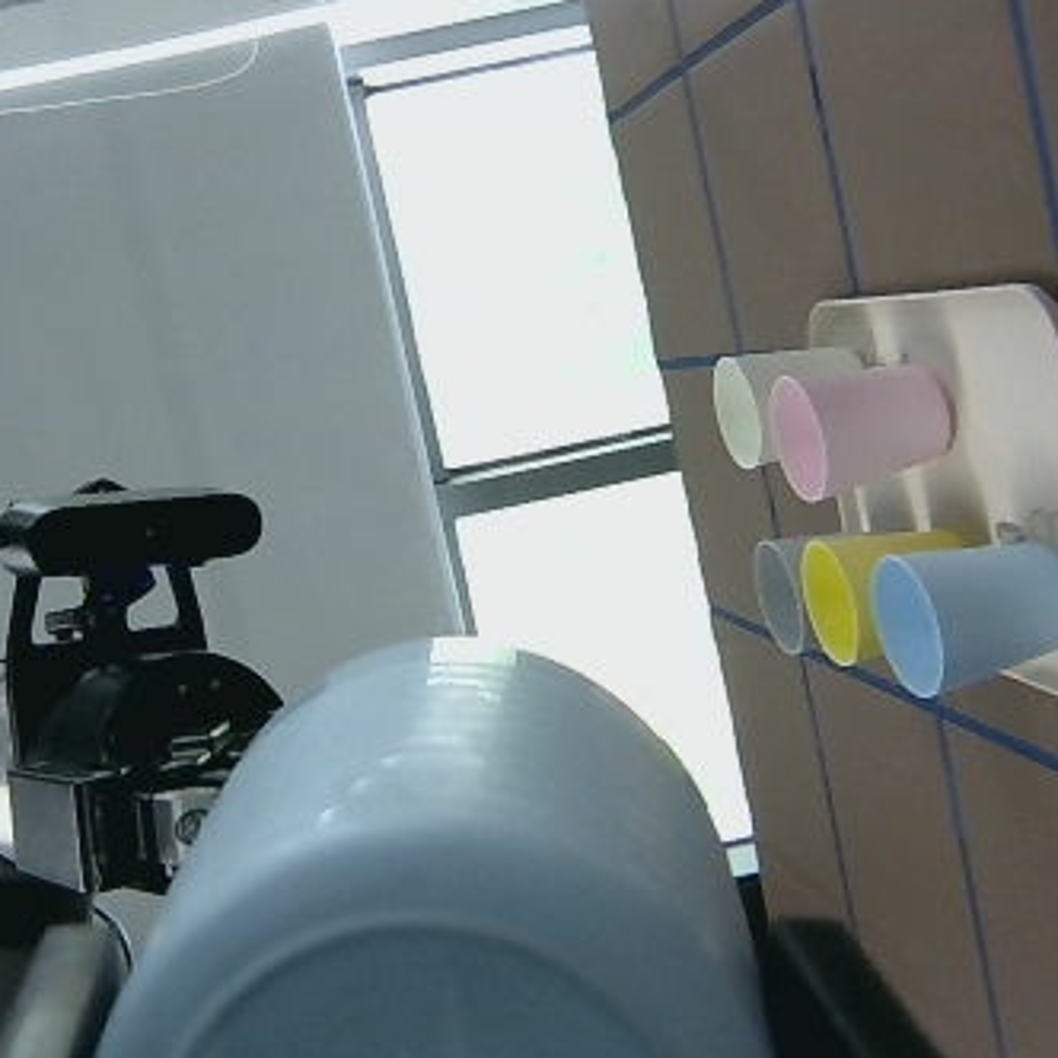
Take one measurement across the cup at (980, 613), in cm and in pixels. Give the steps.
Actual span ≈ 6.3 cm
Endpoints: (960, 553), (999, 670)
Apparent span = sqrt((999 - 960)^2 + (670 - 553)^2) = 123 px
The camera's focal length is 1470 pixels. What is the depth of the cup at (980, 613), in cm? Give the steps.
Depth = focal length * actual span / apparent span = 1470 * 6.3 / 123 = 75.3 cm
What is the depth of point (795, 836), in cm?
133.2
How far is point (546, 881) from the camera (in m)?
0.115
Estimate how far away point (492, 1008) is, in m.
0.112
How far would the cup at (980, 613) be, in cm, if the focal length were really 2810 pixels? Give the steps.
Depth = focal length * actual span / apparent span = 2810 * 6.3 / 123 = 143.9 cm
